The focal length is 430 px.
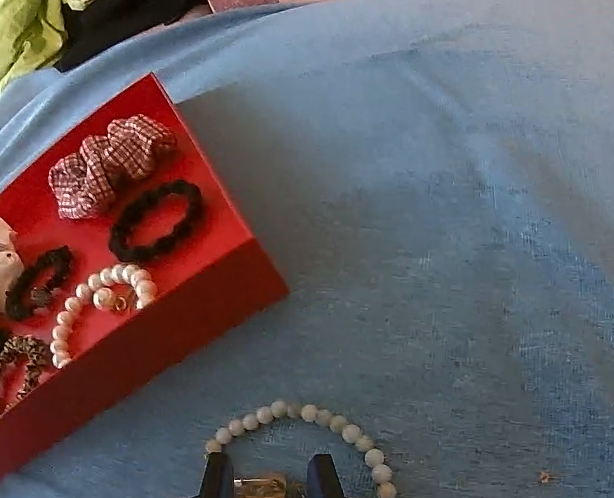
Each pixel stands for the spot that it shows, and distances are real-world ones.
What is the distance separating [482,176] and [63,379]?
191mm

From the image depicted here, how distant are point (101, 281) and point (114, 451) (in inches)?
3.64

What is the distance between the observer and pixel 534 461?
3.99 inches

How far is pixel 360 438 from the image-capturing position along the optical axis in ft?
0.400

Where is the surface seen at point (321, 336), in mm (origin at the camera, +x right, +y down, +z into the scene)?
(5, 31, 153)

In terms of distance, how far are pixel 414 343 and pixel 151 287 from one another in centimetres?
12.1

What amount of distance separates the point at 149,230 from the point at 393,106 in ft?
0.485

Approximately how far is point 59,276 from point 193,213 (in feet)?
0.318

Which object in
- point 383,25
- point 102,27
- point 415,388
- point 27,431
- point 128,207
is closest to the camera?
point 415,388

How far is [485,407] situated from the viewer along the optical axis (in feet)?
0.386

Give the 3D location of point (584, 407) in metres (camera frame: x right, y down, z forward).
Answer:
(0.086, 0.041, 0.105)

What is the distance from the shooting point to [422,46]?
25.7 cm

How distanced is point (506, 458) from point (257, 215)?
150 millimetres

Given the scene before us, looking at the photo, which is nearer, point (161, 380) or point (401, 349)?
point (401, 349)

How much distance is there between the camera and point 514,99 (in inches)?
7.79

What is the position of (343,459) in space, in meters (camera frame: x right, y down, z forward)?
(0.012, 0.064, 0.122)

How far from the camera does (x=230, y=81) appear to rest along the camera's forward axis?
0.318 metres

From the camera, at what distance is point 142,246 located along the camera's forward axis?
0.675 ft

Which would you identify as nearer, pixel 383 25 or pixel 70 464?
pixel 70 464

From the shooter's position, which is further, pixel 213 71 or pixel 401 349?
pixel 213 71

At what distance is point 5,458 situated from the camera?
0.504 ft

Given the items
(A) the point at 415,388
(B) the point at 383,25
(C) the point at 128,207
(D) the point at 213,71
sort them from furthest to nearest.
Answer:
(D) the point at 213,71 > (B) the point at 383,25 > (C) the point at 128,207 > (A) the point at 415,388

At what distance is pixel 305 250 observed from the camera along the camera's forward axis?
0.181 meters
